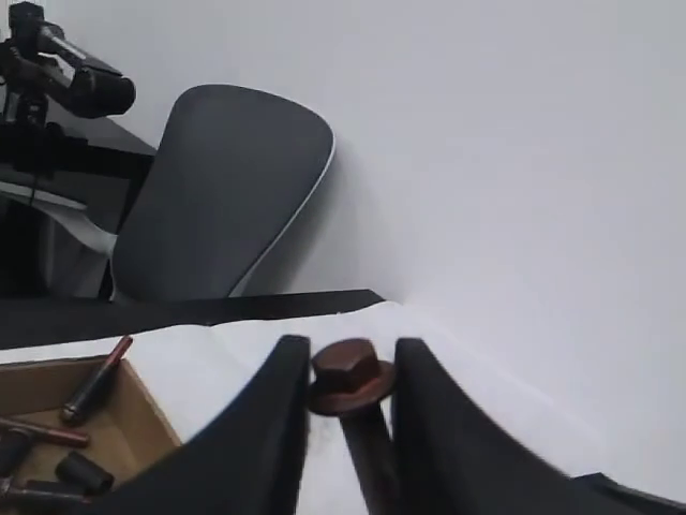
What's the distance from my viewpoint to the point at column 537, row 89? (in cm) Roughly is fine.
Roughly 73 cm from the viewpoint.
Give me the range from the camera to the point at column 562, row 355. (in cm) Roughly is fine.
71 cm from the camera.
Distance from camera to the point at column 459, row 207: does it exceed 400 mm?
yep
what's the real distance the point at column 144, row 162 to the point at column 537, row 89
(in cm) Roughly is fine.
It's about 90 cm.
